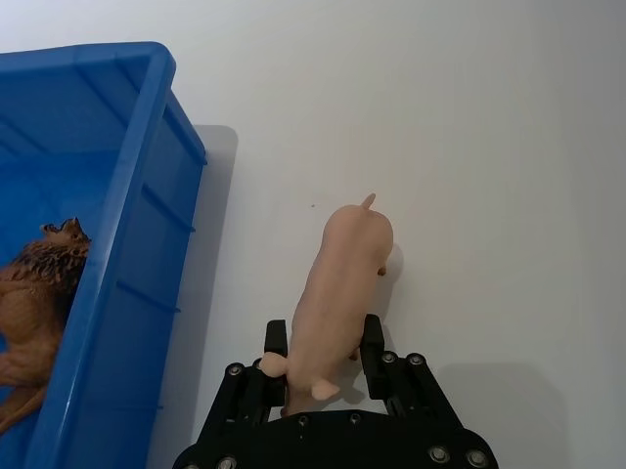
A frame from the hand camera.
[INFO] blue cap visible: NO
